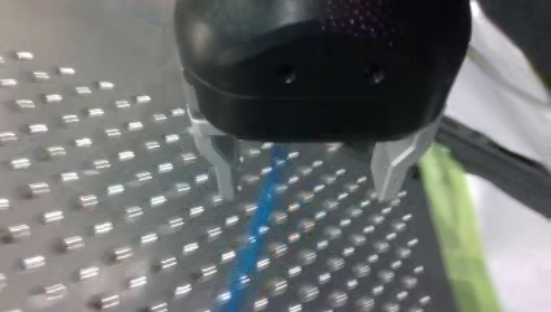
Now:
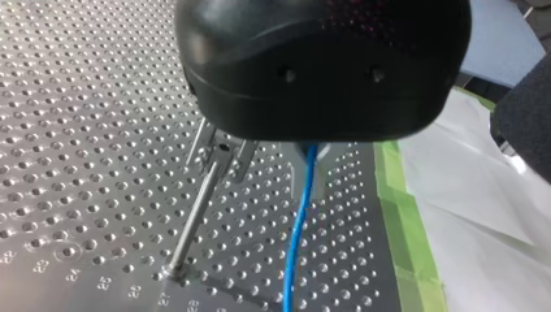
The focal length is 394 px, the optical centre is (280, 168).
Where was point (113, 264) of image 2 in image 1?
out of view
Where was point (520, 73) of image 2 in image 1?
out of view
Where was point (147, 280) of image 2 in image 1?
out of view
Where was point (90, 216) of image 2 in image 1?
out of view
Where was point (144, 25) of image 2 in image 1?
out of view
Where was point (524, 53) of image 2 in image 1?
out of view
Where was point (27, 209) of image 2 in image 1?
out of view
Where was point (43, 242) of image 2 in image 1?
out of view
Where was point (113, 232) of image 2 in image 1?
out of view
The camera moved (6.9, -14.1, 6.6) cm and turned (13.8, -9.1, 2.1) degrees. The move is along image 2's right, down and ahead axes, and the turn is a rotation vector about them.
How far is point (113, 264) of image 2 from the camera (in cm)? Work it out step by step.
Match in image 1: out of view, so can't triangulate
Depth ≈ 27.1 cm
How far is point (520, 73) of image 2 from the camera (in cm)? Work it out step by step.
Match in image 1: out of view, so can't triangulate
Depth ≈ 92.7 cm
